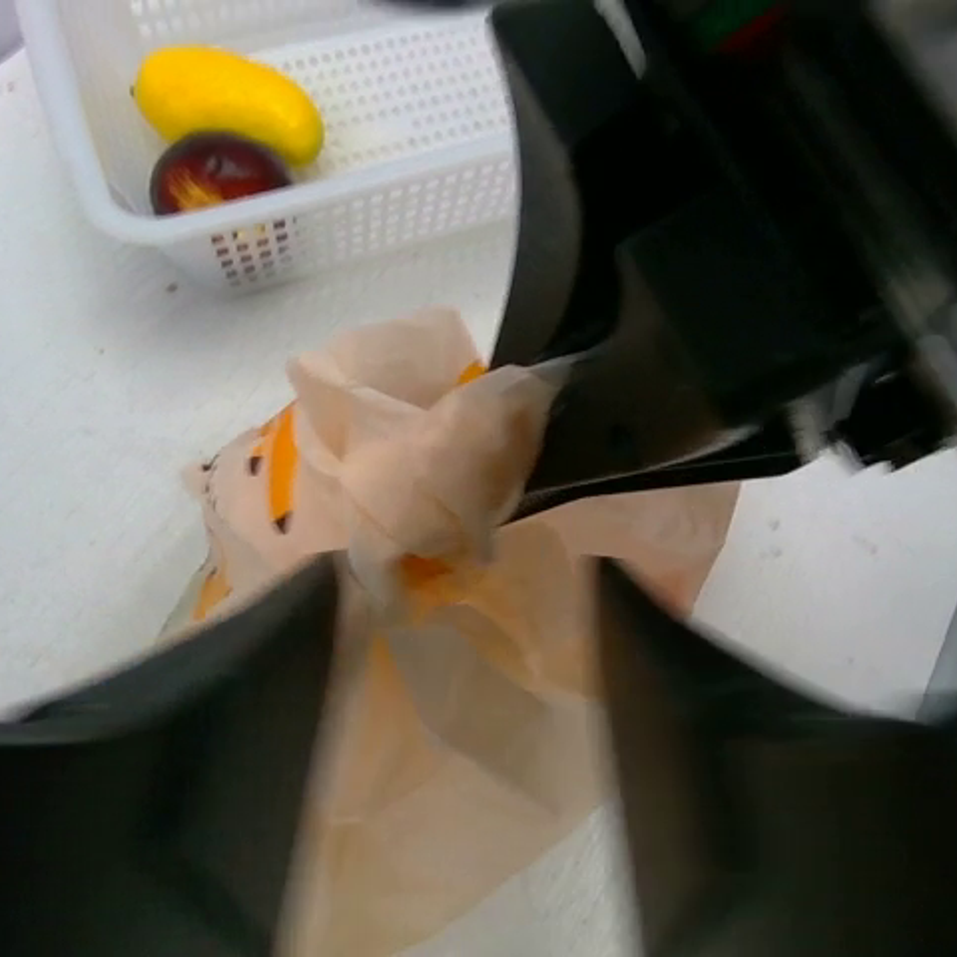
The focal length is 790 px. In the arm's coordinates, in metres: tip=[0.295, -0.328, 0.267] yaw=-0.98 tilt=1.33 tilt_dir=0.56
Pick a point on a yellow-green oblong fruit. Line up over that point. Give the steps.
Yellow-green oblong fruit: pixel (192, 88)
Where the gripper would land: (465, 574)
Offset right in the image ≈ -0.157 m
Offset up in the image ≈ 0.357 m
Image right, in the arm's axes = (cos(yaw), sin(yaw)) = (cos(-0.98), sin(-0.98)) = (0.557, -0.830)
Image up, in the arm's axes = (-sin(yaw), cos(yaw)) = (0.830, 0.557)
Move = offset right × image right + offset up × image up = -0.157 × (0.557, -0.830) + 0.357 × (0.830, 0.557) = (0.209, 0.329) m
Goal = tip + move = (0.295, -0.328) + (0.209, 0.329) = (0.504, 0.001) m
Distance to move = √(0.209² + 0.329²) = 0.390 m
Already lined up (within 0.02 m)? 0.390 ≥ 0.02, so no
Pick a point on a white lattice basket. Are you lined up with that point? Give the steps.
White lattice basket: pixel (413, 168)
Where the gripper would land: (465, 574)
Offset right in the image ≈ -0.022 m
Offset up in the image ≈ 0.256 m
Image right, in the arm's axes = (cos(yaw), sin(yaw)) = (cos(-0.98), sin(-0.98)) = (0.557, -0.830)
Image up, in the arm's axes = (-sin(yaw), cos(yaw)) = (0.830, 0.557)
Move = offset right × image right + offset up × image up = -0.022 × (0.557, -0.830) + 0.256 × (0.830, 0.557) = (0.200, 0.161) m
Goal = tip + move = (0.295, -0.328) + (0.200, 0.161) = (0.495, -0.167) m
Distance to move = √(0.200² + 0.161²) = 0.257 m
Lined up (within 0.02 m)? 0.257 ≥ 0.02, so no
